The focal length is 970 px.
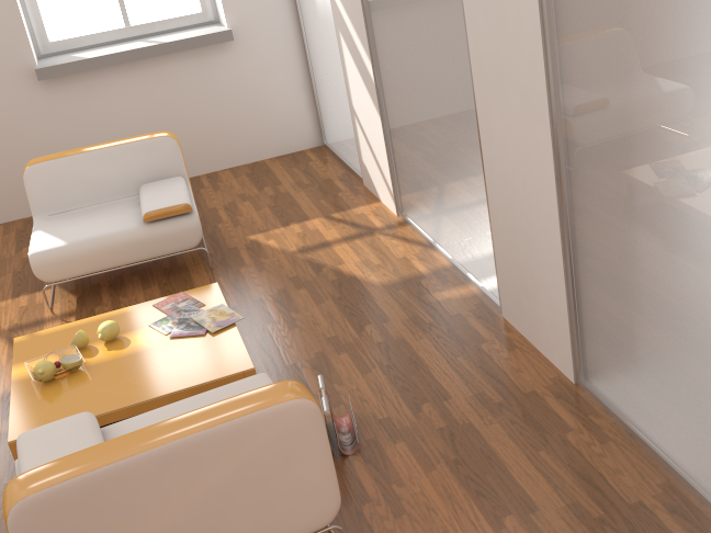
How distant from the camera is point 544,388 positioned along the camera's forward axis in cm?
388

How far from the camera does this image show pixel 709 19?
2.39 m

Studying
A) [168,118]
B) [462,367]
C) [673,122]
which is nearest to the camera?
[673,122]

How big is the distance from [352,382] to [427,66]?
156 cm

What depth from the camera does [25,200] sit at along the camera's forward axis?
23.1ft

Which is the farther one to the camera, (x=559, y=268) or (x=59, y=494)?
(x=559, y=268)

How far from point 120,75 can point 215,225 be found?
1.45 m

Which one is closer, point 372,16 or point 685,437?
point 685,437

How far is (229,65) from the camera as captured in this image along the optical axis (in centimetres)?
709

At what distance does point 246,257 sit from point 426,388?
6.49ft

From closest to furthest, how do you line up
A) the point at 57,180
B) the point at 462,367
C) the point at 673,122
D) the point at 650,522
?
1. the point at 673,122
2. the point at 650,522
3. the point at 462,367
4. the point at 57,180

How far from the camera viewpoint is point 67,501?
8.95 feet

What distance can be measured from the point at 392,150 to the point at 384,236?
1.65 ft

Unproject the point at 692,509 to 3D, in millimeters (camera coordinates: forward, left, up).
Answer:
(3078, -1090, -787)

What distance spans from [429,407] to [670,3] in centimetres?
195

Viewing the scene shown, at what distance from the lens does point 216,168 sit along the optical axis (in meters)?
7.33

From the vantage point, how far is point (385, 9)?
5027 mm

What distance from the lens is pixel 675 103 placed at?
8.67 feet

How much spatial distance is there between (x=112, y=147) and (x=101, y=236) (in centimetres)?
72

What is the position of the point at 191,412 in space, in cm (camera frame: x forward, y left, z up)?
(291, 48, -43)

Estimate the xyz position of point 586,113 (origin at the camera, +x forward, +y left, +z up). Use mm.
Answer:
(3177, -766, 508)

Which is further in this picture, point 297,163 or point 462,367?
point 297,163

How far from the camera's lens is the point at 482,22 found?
3.78 metres
